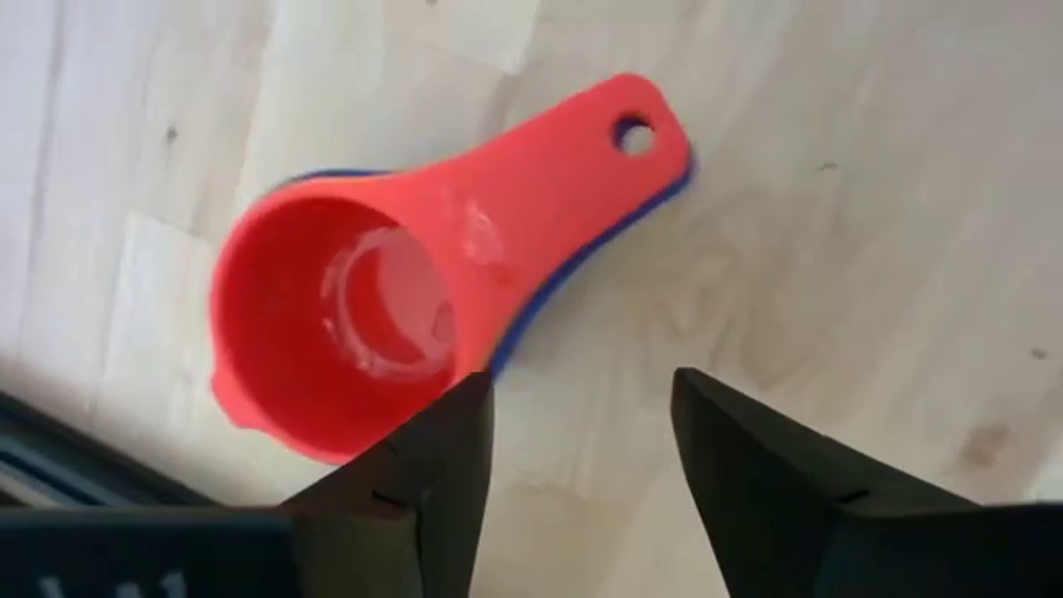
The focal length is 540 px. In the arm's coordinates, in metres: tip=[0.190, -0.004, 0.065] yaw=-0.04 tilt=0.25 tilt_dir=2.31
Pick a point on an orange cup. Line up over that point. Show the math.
Orange cup: pixel (359, 316)
Going straight down, the gripper lands at: (607, 321)
Error right in the image ≈ -0.078 m
Error up in the image ≈ 0.005 m
Image right, in the arm's axes = (cos(yaw), sin(yaw)) = (cos(-0.04), sin(-0.04)) = (0.999, -0.040)
Image up, in the arm's axes = (-sin(yaw), cos(yaw)) = (0.040, 0.999)
Move = error right × image right + error up × image up = -0.078 × (0.999, -0.040) + 0.005 × (0.040, 0.999) = (-0.078, 0.008) m
Target = tip + move = (0.190, -0.004) + (-0.078, 0.008) = (0.112, 0.004) m
Distance to move = √((-0.078)² + 0.008²) = 0.078 m
Lined up before moving (within 0.02 m)? 0.078 ≥ 0.02, so no
